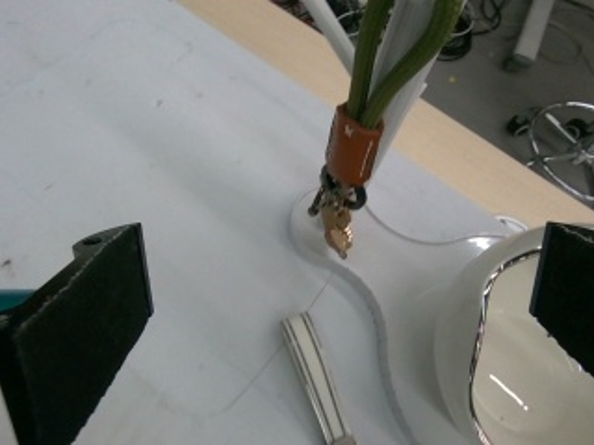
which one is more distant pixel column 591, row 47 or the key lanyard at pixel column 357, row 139 pixel column 591, row 47
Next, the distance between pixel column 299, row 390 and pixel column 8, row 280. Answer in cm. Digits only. 19.2
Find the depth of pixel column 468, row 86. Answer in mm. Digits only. 1234
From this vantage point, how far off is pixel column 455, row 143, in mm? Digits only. 356
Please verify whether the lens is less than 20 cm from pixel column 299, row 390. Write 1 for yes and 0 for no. 0
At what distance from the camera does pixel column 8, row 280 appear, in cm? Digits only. 24.7
